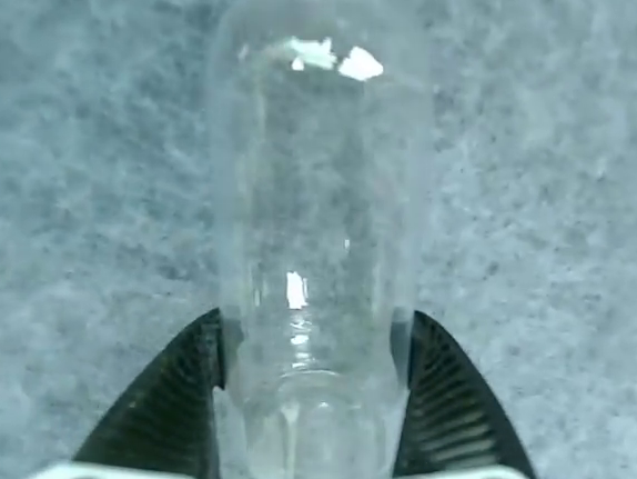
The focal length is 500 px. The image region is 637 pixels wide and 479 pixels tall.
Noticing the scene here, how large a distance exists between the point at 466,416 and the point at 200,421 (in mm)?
47

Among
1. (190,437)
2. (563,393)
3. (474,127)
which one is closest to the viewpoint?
(190,437)

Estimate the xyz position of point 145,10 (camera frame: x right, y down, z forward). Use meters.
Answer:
(-0.034, -0.045, 0.100)

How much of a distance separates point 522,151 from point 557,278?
34 millimetres

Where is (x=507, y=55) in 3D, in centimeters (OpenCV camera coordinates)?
(3.9, -3.8, 10.2)

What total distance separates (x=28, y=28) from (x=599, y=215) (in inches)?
5.08

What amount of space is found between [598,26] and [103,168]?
10.8 centimetres

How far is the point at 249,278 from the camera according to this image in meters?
0.11

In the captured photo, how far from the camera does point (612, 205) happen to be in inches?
4.46

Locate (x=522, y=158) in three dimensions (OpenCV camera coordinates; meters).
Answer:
(0.045, -0.018, 0.110)

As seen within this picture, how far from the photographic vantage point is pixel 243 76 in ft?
0.32

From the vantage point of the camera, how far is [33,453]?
14.2cm

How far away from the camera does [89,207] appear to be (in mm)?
115

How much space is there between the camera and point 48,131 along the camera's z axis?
10.9 cm

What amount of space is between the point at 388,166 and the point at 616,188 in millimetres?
54

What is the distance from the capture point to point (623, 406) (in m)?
0.13

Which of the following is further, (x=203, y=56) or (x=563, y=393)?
(x=563, y=393)

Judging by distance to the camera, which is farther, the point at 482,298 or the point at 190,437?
the point at 482,298

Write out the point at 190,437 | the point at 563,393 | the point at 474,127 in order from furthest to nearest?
the point at 563,393
the point at 474,127
the point at 190,437

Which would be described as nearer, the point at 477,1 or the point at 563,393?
the point at 477,1

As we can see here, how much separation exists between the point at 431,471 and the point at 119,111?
0.301ft

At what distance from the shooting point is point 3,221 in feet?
0.38

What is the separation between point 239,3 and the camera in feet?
0.32
